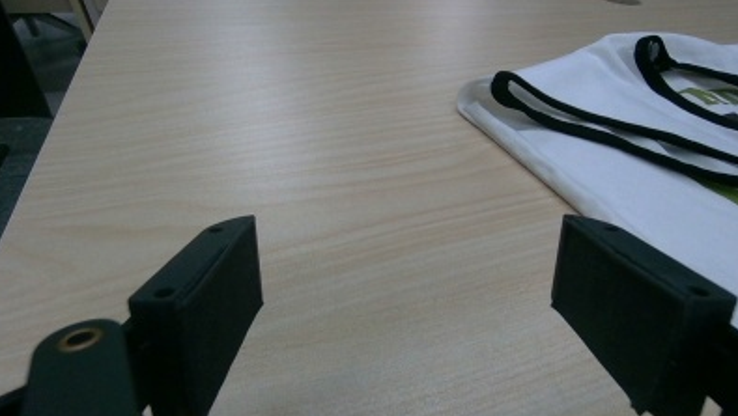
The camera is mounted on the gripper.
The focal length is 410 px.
distance camera the spot at <514, 66>
Report lengths in centimetres.
30.9cm
Please report the distance between the lens and the spot at <385, 247>. Report lengths in centimetres.
16.5cm
Quick check: how far is the spot at <189, 222> from the spot at <361, 267>, in centimetres?
7.5cm
From this vantage point, how far off is the spot at <361, 267>, in centimetres?
15.6cm
Under 8.6cm from the camera, the spot at <189, 222>? Reply YES or NO.
NO
For this photo, is the spot at <266, 165> or the spot at <45, 79> closer to the camera?
the spot at <266, 165>
Between the spot at <514, 66> and the spot at <266, 165>, how far is it, in centimetres?
21.4cm
How far back from the lens is the spot at <331, 383>, in centimetres?
12.3cm
